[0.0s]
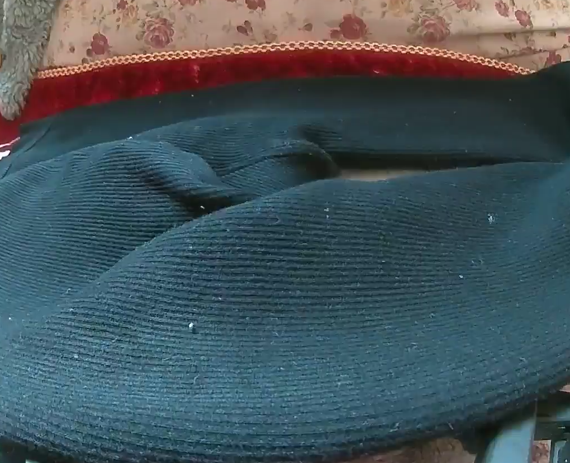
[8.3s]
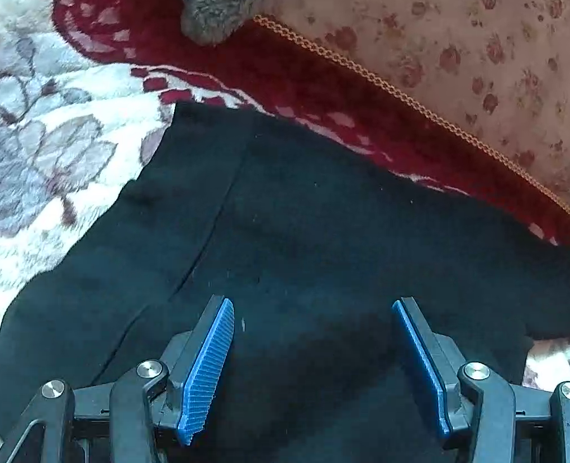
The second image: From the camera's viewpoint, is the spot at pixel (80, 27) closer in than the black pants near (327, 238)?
No.

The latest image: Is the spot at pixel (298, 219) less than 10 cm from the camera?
No.

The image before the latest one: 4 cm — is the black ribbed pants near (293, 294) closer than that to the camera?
No.

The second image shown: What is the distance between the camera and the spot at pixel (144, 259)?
That's 15.9 cm.

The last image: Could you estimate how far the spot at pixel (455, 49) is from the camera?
Approximately 29.6 cm.

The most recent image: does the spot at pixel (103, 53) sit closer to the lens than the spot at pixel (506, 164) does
Yes.

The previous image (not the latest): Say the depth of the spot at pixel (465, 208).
The spot at pixel (465, 208) sits about 11.5 cm away.

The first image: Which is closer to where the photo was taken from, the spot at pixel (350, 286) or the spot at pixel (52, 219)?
The closer one is the spot at pixel (350, 286).

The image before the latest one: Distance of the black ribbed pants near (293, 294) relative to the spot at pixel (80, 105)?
Just about 34.4 cm.

